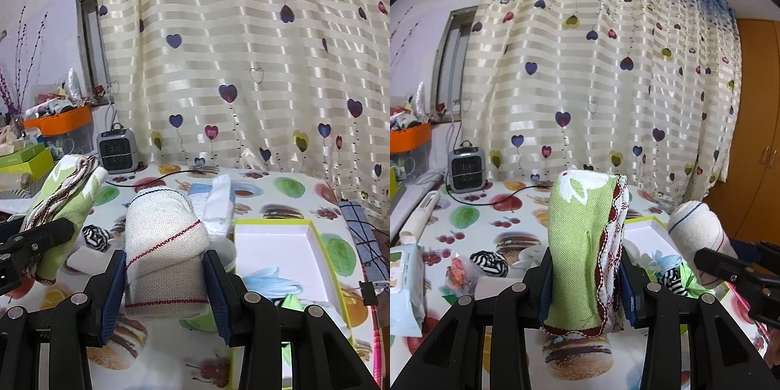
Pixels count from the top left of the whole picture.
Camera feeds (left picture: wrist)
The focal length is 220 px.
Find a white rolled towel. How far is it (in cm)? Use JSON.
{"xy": [164, 246], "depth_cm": 10.7}
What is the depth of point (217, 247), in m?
0.28
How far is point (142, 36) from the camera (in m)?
0.56
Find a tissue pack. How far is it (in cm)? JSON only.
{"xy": [218, 197], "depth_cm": 34.7}
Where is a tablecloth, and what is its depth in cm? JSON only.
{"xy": [288, 190], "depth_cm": 48.2}
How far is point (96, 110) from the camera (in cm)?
85.5
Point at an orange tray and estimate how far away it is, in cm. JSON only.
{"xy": [60, 121], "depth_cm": 72.7}
